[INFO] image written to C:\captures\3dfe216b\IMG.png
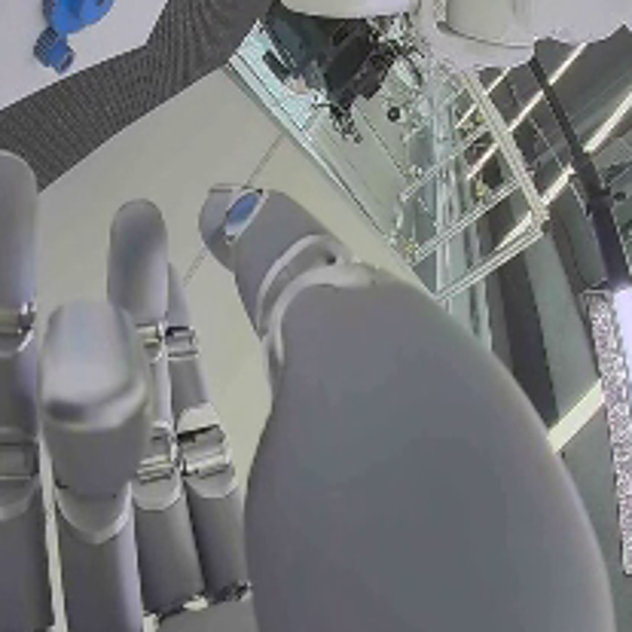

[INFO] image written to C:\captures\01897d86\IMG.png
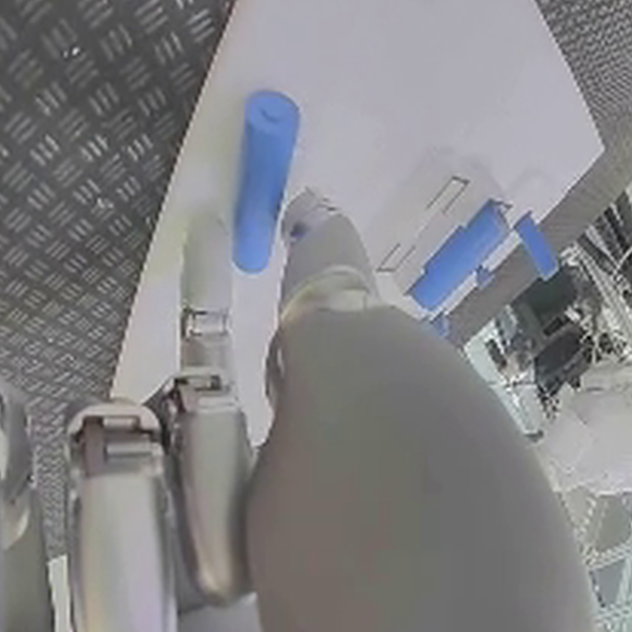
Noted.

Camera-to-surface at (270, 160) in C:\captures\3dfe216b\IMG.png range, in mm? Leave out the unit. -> 1072
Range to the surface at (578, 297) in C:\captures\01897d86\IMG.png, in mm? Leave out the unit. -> 1517
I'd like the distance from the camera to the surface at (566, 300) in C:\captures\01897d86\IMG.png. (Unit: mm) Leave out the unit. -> 1547
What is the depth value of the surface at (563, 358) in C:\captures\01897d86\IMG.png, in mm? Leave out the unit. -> 1557
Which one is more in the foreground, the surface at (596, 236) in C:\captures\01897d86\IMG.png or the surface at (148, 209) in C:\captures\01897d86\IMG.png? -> surface at (148, 209) in C:\captures\01897d86\IMG.png
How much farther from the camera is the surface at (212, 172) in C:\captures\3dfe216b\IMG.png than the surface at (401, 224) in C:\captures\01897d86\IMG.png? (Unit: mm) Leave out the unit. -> 742
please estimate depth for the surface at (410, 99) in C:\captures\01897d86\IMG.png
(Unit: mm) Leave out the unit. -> 139
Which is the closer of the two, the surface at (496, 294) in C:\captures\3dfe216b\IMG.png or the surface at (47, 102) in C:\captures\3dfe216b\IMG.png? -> surface at (47, 102) in C:\captures\3dfe216b\IMG.png
